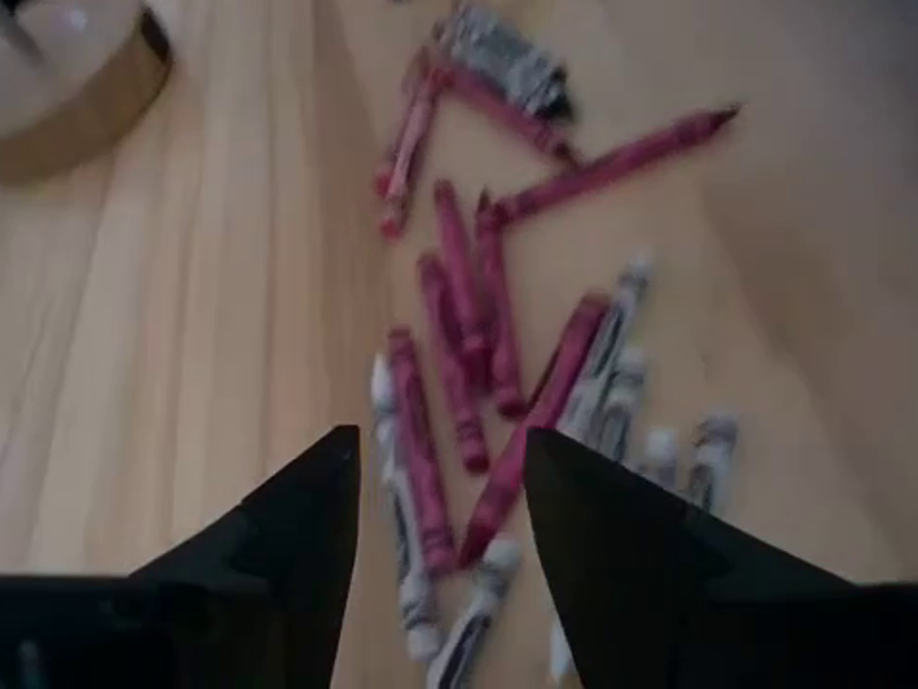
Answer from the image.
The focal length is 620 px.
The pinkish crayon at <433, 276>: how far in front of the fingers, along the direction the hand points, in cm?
The pinkish crayon at <433, 276>: 11.8cm.
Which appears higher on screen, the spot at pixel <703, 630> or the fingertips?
The fingertips are higher in the 2D image.
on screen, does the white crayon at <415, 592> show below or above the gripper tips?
The white crayon at <415, 592> appears below the gripper tips in the photo.
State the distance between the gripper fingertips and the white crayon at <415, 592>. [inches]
My estimate: 2.8in.
